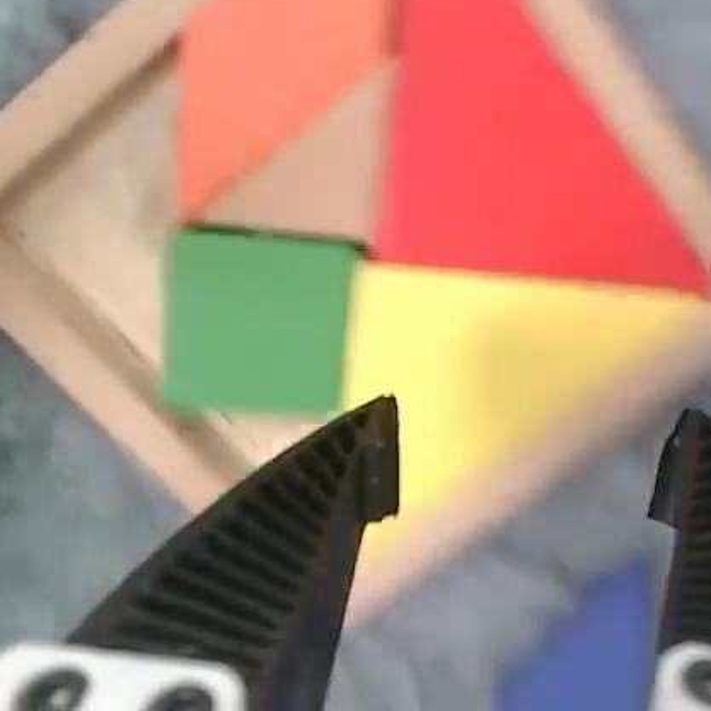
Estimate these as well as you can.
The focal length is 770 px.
Query: How wide must the gripper open to fit around the green square?
Result: Approx. 3.5 cm.
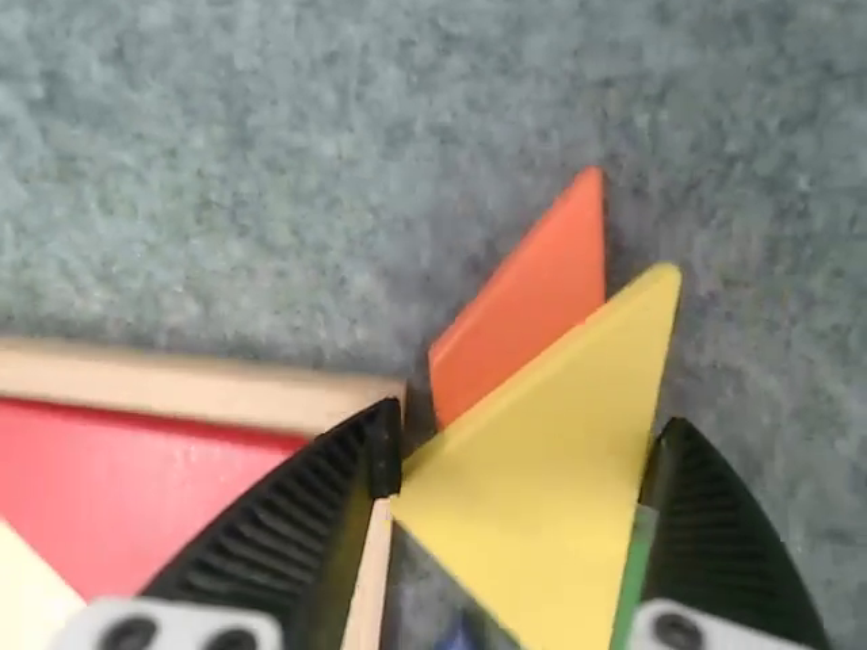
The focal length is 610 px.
Query: How wide must the gripper open to fit around the orange triangle at (x=546, y=287)?
Result: Approx. 1.8 cm.
